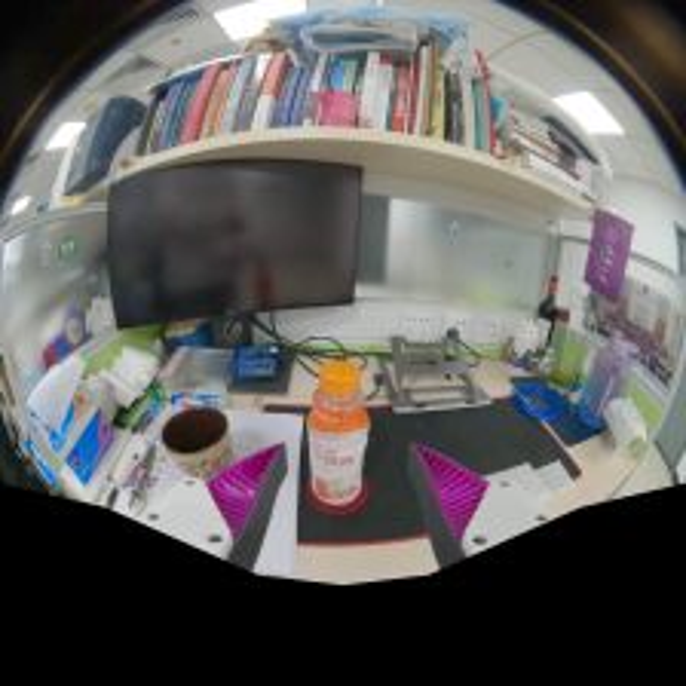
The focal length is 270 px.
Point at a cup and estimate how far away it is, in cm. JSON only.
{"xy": [197, 439], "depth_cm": 31.5}
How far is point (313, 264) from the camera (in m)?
0.550
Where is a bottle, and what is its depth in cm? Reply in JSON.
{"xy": [338, 421], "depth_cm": 22.8}
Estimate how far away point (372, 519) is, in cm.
28.9
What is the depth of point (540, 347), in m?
0.633
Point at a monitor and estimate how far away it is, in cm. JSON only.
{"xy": [209, 240], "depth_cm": 44.5}
